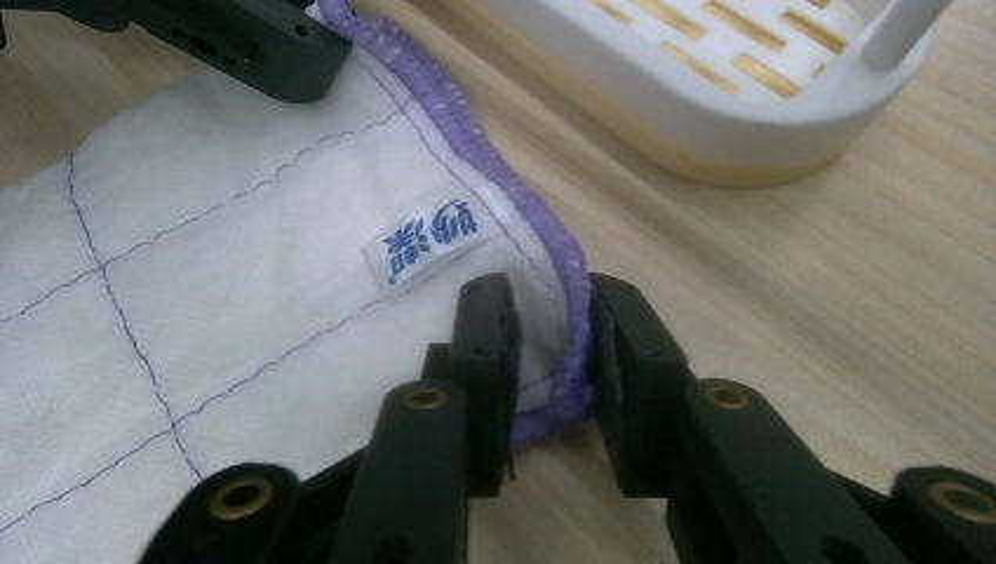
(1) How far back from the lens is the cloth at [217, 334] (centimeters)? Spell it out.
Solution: ten centimetres
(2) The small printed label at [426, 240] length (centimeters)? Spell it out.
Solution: two centimetres
